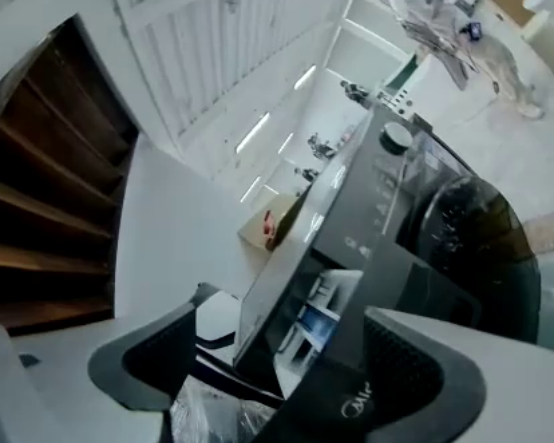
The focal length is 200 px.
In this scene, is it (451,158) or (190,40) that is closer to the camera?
(451,158)

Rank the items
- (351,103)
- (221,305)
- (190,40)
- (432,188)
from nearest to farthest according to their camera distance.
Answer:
1. (432,188)
2. (221,305)
3. (190,40)
4. (351,103)

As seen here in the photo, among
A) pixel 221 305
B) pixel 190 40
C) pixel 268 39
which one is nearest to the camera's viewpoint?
pixel 221 305

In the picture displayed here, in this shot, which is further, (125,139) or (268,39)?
(268,39)

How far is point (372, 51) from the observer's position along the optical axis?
4247 mm

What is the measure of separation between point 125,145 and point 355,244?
2.019 m

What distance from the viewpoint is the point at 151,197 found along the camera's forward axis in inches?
63.62

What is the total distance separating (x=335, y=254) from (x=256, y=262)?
1.426 meters

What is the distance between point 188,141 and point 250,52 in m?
1.737

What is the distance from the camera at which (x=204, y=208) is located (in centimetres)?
171.7

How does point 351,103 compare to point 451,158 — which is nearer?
point 451,158

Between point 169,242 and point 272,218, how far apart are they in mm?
957

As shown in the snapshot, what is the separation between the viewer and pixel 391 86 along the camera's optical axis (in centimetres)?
426.2

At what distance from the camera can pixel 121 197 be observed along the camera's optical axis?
1.489 meters

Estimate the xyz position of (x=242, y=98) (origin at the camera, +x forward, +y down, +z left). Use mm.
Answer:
(3162, -2130, 601)

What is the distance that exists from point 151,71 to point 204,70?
789mm

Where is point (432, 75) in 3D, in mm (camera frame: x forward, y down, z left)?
(1888, -1905, -2045)

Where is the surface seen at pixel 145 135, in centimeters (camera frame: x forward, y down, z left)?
(170.1, -82.8, 129.6)

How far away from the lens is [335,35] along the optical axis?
14.785ft

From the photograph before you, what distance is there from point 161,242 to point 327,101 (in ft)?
21.281

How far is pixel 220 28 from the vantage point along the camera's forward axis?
1.746 m

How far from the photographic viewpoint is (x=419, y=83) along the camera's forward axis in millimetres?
2058

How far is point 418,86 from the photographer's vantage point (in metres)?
2.101
